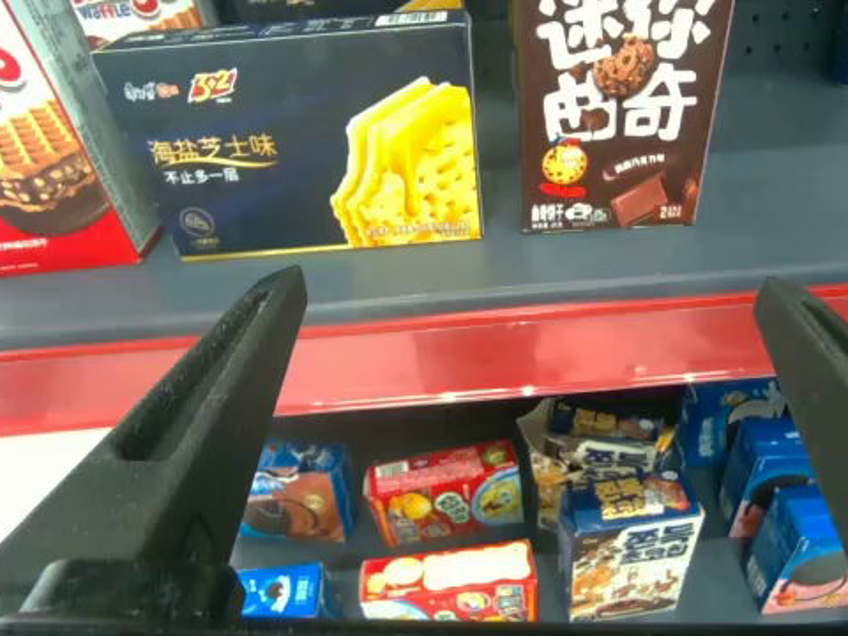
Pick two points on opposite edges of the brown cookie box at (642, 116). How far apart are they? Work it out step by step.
True size ~ 9.1 cm
Opposite edges: (520, 116), (712, 116)
Apparent size = 712 - 520 = 192 px
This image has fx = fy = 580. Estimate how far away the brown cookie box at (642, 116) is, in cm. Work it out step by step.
Distance from the camera = focal length * true size / apparent size = 580 * 9.1 / 192 = 27.5 cm
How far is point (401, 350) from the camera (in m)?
0.25
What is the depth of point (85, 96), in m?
0.26
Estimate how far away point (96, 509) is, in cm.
6.9
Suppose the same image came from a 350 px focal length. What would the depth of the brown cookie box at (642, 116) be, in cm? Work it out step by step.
Distance from the camera = focal length * true size / apparent size = 350 * 9.1 / 192 = 16.6 cm
